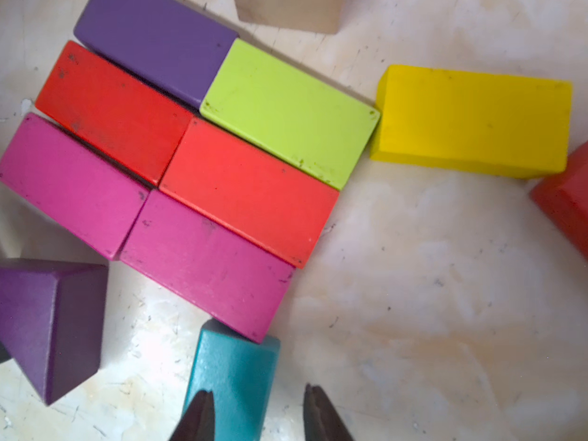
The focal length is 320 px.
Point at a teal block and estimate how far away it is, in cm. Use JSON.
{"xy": [236, 369], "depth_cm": 11.4}
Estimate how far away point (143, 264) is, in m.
0.12
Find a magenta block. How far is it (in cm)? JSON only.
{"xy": [71, 183], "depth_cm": 12.3}
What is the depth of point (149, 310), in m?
0.13
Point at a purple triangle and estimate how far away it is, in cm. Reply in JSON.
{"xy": [46, 321], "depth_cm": 10.5}
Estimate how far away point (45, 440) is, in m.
0.14
